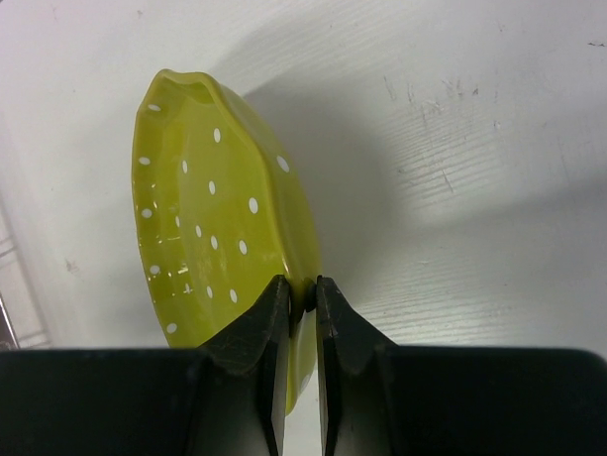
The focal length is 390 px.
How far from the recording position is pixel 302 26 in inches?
9.48

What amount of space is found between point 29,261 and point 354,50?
0.394m

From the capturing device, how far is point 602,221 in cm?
19.0

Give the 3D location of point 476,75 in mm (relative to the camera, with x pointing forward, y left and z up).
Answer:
(204, -91, 80)

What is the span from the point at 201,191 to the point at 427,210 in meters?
0.130

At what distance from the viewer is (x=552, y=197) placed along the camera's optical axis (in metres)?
0.198

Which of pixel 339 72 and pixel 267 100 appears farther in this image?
pixel 267 100

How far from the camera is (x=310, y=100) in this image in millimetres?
246

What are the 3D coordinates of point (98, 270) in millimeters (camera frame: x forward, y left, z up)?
(361, 191, -39)

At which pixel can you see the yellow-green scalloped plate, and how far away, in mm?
(202,226), 226 mm

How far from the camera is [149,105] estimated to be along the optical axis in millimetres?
225

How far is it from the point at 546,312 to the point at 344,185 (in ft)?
0.434

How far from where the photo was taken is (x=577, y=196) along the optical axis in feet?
0.633

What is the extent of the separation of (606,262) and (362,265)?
4.96 inches

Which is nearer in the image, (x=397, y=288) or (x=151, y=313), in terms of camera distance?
(x=397, y=288)

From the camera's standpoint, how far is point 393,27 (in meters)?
0.218

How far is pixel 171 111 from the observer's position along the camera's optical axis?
22.7cm

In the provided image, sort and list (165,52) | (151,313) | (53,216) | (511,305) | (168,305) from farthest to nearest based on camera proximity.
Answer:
1. (53,216)
2. (151,313)
3. (165,52)
4. (168,305)
5. (511,305)
